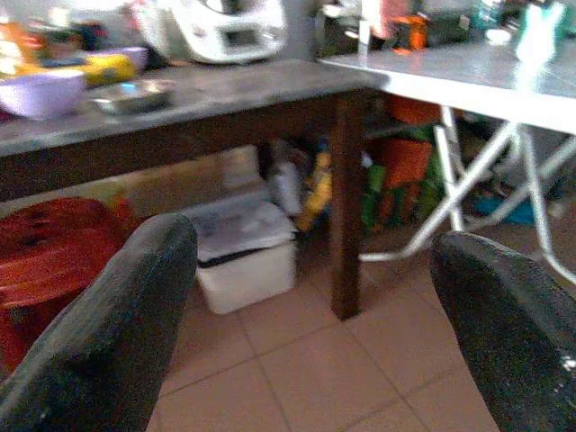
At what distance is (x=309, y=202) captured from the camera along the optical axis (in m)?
1.21

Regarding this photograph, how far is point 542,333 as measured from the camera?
60 mm

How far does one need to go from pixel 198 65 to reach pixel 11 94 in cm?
55.4

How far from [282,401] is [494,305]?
95.1cm

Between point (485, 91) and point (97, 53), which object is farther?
point (97, 53)

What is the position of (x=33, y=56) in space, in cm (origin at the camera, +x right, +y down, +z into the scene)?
(-64.2, -39.5, 89.7)

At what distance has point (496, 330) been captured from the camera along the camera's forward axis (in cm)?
7.3

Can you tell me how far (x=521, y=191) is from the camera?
106.7 centimetres

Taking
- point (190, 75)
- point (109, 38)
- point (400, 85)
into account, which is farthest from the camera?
point (109, 38)

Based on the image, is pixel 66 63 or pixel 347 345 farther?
pixel 347 345

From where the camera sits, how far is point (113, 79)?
2.828ft

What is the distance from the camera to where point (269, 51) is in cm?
99.0

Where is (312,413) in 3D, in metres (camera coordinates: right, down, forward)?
(0.052, 0.485, 0.880)

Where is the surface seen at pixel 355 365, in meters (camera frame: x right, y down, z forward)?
(0.174, 0.408, 0.977)

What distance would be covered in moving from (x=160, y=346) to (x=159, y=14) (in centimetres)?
123.1

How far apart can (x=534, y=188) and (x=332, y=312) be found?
2.263 feet

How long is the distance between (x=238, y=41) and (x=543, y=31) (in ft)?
2.28

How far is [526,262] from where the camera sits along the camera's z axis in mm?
75

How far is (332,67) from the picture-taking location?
0.85 m

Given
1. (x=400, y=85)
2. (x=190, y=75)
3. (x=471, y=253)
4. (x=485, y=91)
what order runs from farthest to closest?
(x=190, y=75) > (x=400, y=85) > (x=485, y=91) > (x=471, y=253)

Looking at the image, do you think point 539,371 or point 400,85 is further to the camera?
point 400,85

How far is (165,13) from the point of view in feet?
3.57

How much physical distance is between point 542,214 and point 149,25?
1272mm
